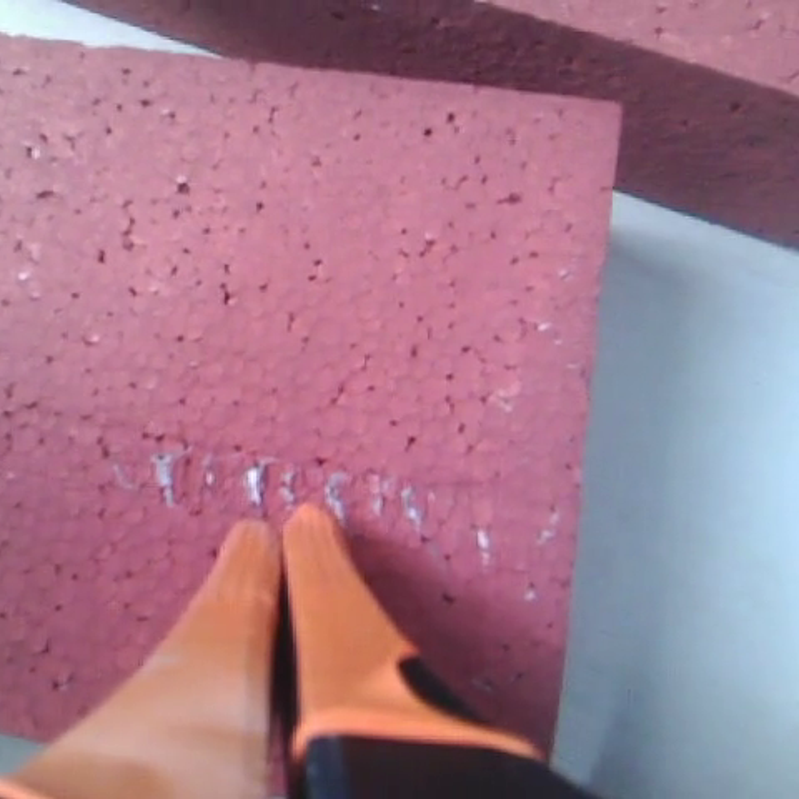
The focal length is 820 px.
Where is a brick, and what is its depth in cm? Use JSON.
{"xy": [105, 303], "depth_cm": 13.2}
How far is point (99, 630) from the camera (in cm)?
12.3
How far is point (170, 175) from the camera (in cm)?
13.5
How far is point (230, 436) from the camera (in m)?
0.126
